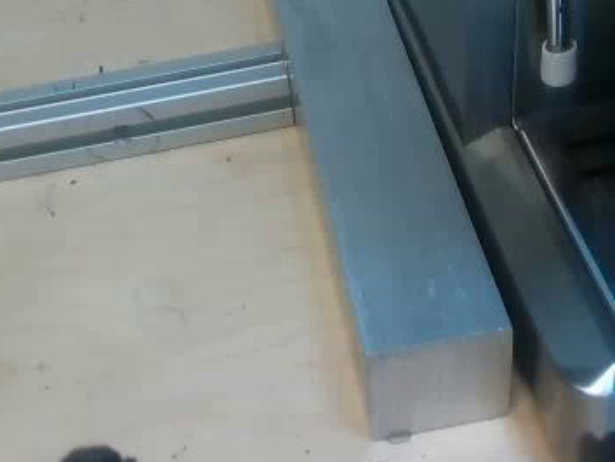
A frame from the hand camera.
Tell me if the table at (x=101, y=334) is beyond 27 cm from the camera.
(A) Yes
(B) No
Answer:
(A)
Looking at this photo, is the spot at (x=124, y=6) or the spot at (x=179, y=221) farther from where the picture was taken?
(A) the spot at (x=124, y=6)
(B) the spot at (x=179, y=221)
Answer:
(A)
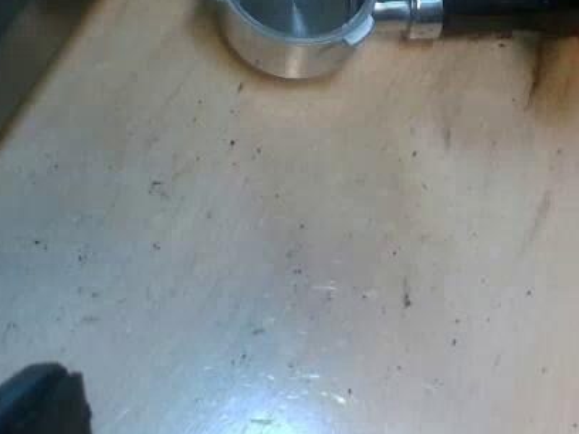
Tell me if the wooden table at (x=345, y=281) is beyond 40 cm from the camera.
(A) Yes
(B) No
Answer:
(B)
